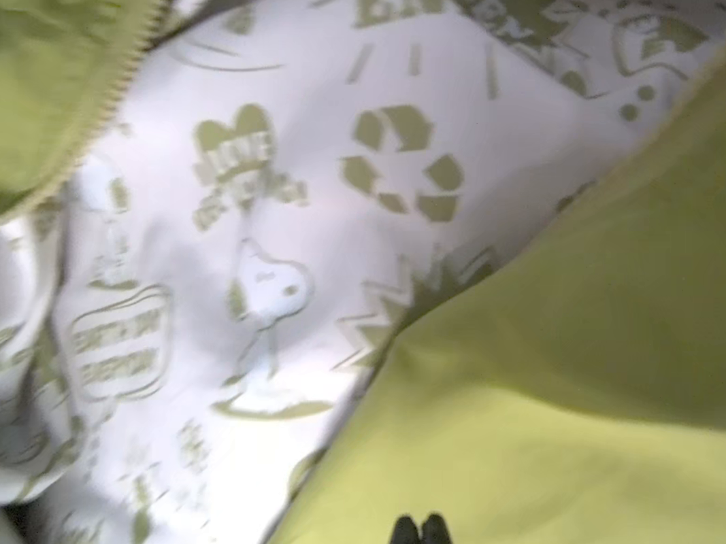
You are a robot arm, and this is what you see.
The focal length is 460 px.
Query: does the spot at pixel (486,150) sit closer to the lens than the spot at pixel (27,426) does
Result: yes
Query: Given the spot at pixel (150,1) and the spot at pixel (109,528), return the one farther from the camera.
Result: the spot at pixel (109,528)
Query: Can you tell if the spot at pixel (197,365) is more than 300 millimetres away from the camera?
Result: no
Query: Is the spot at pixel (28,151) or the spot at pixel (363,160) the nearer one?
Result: the spot at pixel (363,160)
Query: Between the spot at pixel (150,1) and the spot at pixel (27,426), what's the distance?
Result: around 165 millimetres
